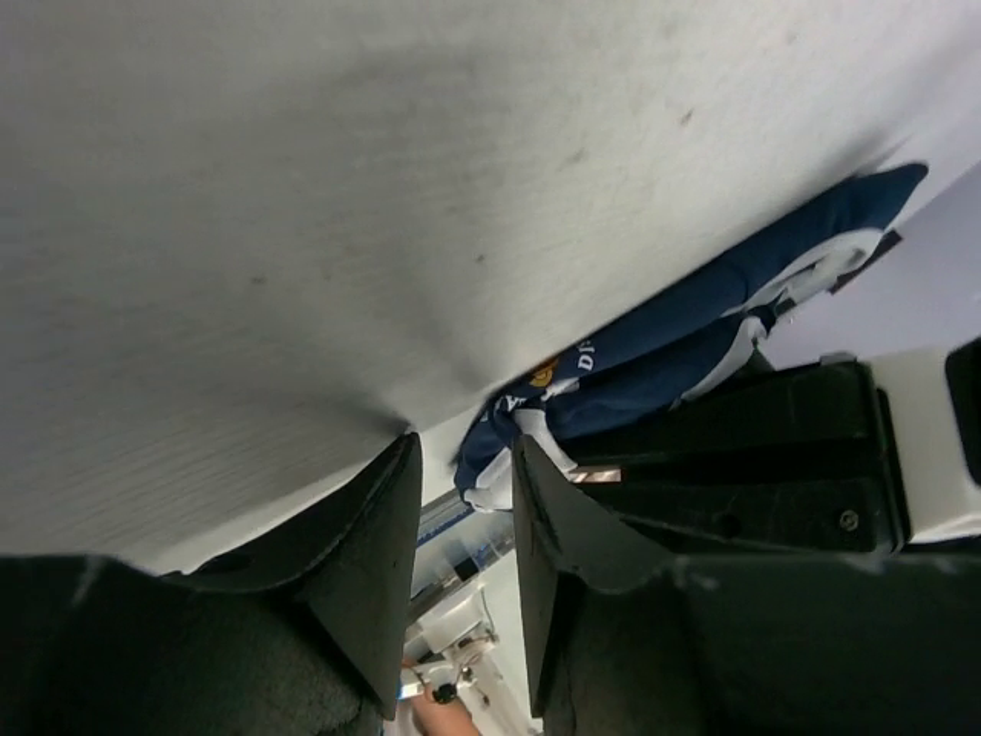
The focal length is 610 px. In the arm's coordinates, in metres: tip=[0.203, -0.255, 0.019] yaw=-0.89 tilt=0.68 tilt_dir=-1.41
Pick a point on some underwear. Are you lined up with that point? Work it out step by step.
Underwear: at (690, 338)
Where the gripper would land, going straight down: (444, 411)
Offset right in the picture ≈ 0.087 m
Offset up in the picture ≈ -0.039 m (as if seen from straight overhead; perspective puts the point's pixel above the landing spot)
Picture right, in the arm's axes = (cos(yaw), sin(yaw)) = (cos(-0.89), sin(-0.89)) = (0.629, -0.777)
Picture up, in the arm's axes = (-sin(yaw), cos(yaw)) = (0.777, 0.629)
Move = offset right × picture right + offset up × picture up = 0.087 × (0.629, -0.777) + (-0.039) × (0.777, 0.629) = (0.024, -0.092) m
Goal = tip + move = (0.203, -0.255) + (0.024, -0.092) = (0.227, -0.347) m
Distance to move = √(0.024² + (-0.092)²) = 0.095 m
Lined up (within 0.02 m)? 0.095 ≥ 0.02, so no
